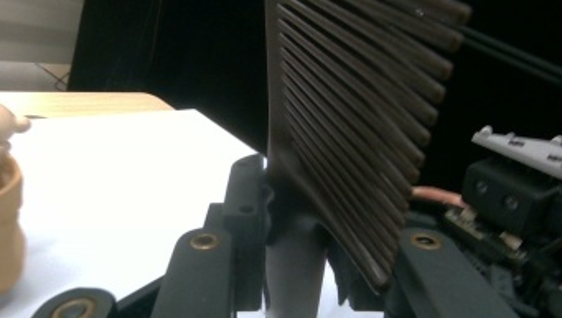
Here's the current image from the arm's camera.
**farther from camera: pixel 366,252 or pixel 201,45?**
pixel 201,45

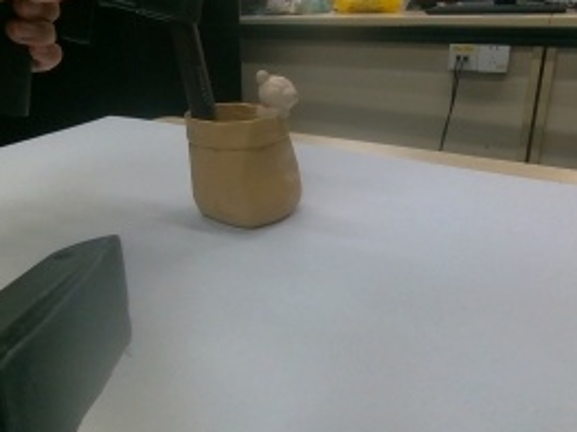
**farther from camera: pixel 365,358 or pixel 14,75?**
pixel 14,75

